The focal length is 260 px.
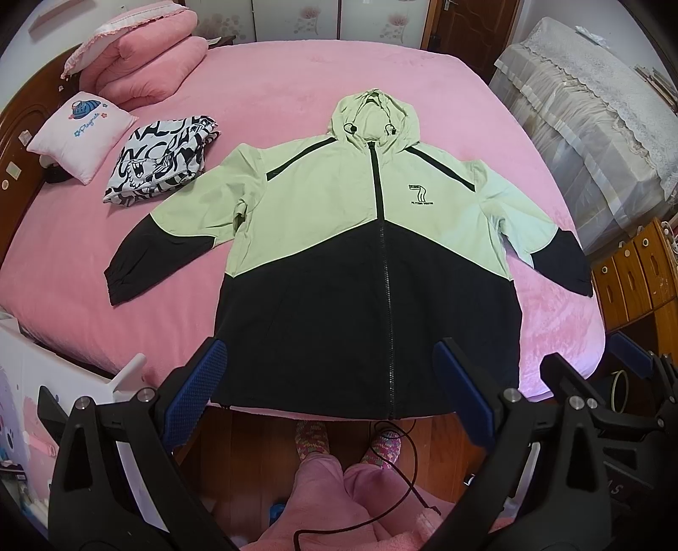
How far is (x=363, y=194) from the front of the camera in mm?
556

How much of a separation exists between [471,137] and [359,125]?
37.8 cm

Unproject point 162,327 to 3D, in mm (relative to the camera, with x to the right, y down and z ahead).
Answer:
(-363, 115, 455)

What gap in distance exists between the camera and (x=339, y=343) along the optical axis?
0.422 metres

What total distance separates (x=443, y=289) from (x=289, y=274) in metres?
0.286

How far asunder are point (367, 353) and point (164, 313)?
423 mm

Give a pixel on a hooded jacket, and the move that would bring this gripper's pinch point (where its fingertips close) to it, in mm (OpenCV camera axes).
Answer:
(322,204), offset (-25, -182, 415)

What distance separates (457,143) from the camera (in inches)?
26.10

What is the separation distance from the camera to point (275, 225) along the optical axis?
52.2 cm

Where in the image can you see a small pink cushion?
(81, 132)

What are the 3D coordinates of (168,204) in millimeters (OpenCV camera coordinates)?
(-438, -180, 569)

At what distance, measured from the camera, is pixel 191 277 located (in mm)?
498

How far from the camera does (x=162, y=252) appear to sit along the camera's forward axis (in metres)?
0.516

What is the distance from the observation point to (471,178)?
582mm

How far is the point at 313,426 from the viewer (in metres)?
0.958

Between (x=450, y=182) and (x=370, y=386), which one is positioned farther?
(x=450, y=182)

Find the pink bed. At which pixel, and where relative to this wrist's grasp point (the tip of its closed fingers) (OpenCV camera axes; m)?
[276, 85], offset (-0.240, -0.804, 0.722)

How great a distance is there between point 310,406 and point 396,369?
0.501ft

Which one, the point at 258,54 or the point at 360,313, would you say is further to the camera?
the point at 258,54

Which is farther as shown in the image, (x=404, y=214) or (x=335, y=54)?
(x=335, y=54)

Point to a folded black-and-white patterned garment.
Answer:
(161, 165)
